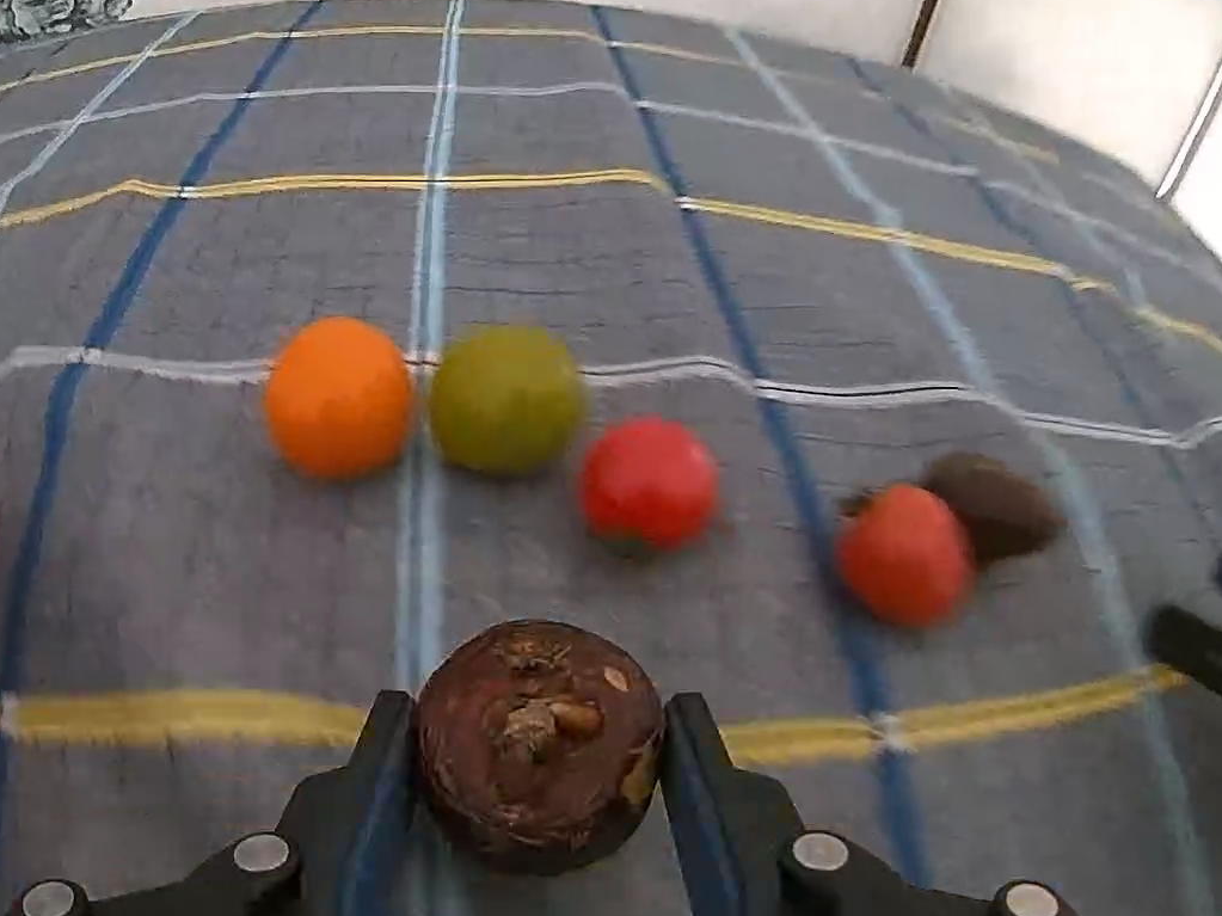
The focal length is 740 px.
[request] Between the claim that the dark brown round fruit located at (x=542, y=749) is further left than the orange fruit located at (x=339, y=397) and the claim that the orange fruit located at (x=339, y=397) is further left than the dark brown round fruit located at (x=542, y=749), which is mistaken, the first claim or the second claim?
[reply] the first claim
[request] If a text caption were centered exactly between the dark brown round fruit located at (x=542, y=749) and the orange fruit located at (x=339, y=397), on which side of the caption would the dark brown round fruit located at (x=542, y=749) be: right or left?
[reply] right
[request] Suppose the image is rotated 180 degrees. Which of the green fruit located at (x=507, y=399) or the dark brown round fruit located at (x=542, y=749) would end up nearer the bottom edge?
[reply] the green fruit
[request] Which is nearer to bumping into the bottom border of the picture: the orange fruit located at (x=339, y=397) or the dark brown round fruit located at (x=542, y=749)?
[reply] the dark brown round fruit
